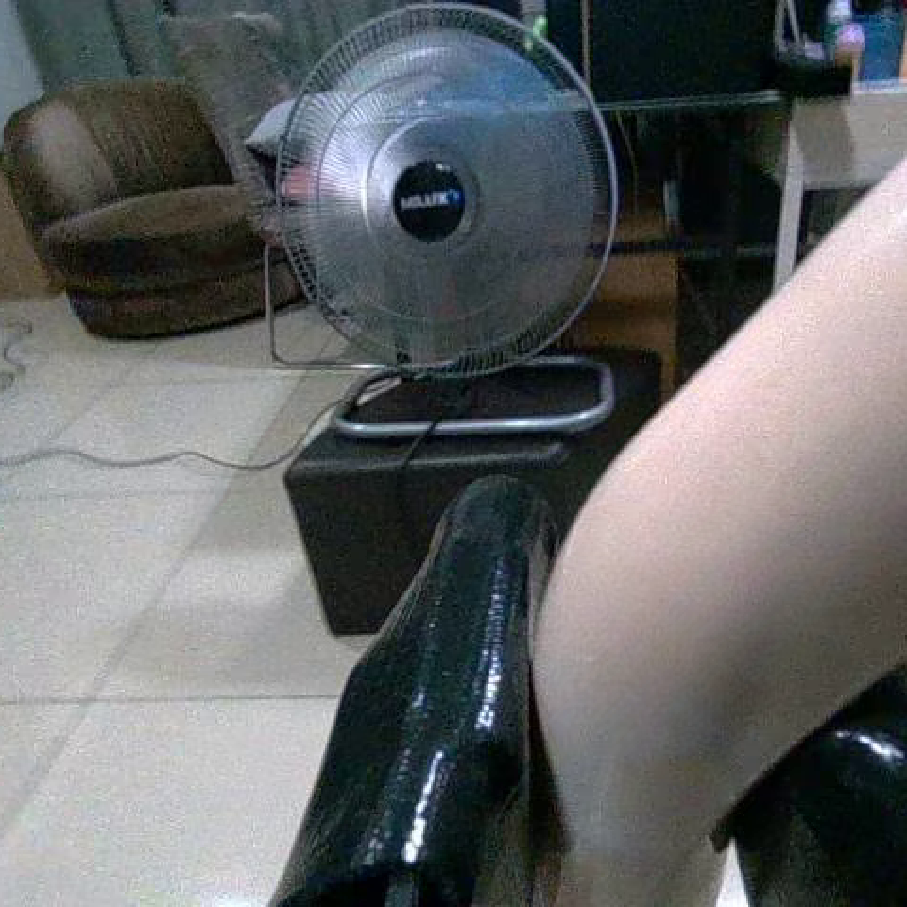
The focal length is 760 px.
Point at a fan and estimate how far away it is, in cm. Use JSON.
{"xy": [444, 169], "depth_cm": 93.3}
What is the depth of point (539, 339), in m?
1.01
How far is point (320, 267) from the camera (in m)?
1.00
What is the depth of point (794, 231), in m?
1.21
